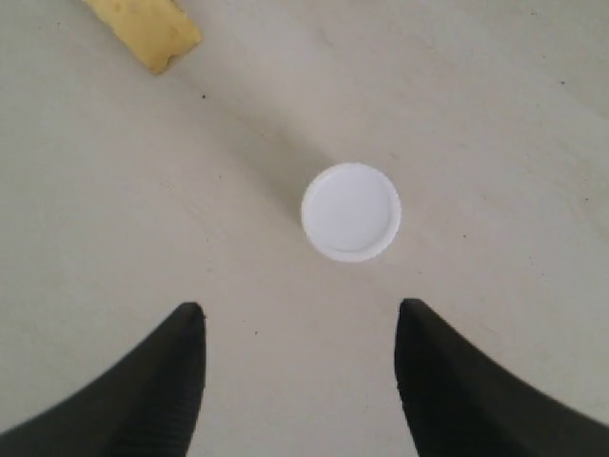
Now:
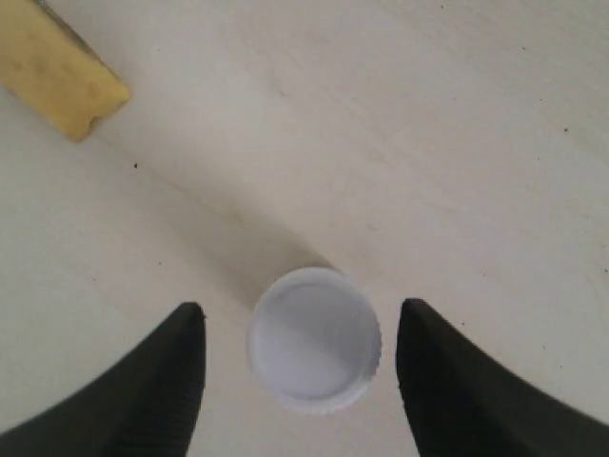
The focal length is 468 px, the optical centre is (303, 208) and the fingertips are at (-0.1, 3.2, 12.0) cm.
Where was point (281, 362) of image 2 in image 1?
[324, 226]
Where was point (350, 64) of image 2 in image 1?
[384, 19]
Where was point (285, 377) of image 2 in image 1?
[327, 236]
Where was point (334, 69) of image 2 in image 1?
[370, 23]
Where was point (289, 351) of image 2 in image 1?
[331, 219]
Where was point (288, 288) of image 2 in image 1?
[329, 179]
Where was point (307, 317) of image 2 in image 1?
[344, 195]
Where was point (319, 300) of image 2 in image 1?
[354, 183]
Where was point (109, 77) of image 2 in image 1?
[186, 22]
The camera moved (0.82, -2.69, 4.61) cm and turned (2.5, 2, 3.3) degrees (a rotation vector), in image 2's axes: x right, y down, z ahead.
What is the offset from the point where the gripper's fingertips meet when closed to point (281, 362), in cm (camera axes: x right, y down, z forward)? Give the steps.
Same point in image 1: (324, 226)
Lens distortion: small
With the camera's turn undone = (324, 226) rotated by (-2.5, -2, -3.3) degrees = (309, 246)
Parallax in y = 246 - 362 = -116 px
Pixels from centre = 246 - 208 = 38 px
Depth = (focal length × move down - pixels from centre × move ahead) / parallax = (468 × (-2.69) - 38 × 4.61) / (-116) = (-1258.92 - 175.18) / (-116) = -1434.1 / (-116) = 12.4 cm
Right of the camera = (x - centre x) × depth / focal length = (281 - 303) × 12.4 / 468 = -0.6 cm
Down from the camera = (y - centre y) × depth / focal length = (362 - 208) × 12.4 / 468 = 4.1 cm
From the fingertips = (right, down, depth) - fingertips = (-0.6, 4.1, 12.4) - (-0.1, 3.2, 12.0) = (-0.5, 0.9, 0.4) cm
Between the fingers? yes
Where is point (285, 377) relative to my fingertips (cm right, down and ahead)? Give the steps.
Same point in image 1: (327, 236)
Lens distortion: small
With the camera's turn undone = (327, 236) rotated by (-2.5, -2, -3.3) degrees = (313, 256)
Parallax in y = 256 - 377 = -121 px
Pixels from centre = 256 - 208 = 48 px
Depth = (focal length × move down - pixels from centre × move ahead) / parallax = (468 × (-2.69) - 48 × 4.61) / (-121) = (-1258.92 - 221.28) / (-121) = -1480.2 / (-121) = 12.2 cm
Right of the camera = (x - centre x) × depth / focal length = (285 - 303) × 12.2 / 468 = -0.5 cm
Down from the camera = (y - centre y) × depth / focal length = (377 - 208) × 12.2 / 468 = 4.4 cm
From the fingertips = (right, down, depth) - fingertips = (-0.5, 4.4, 12.2) - (-0.1, 3.2, 12.0) = (-0.4, 1.2, 0.2) cm
Between the fingers? maybe
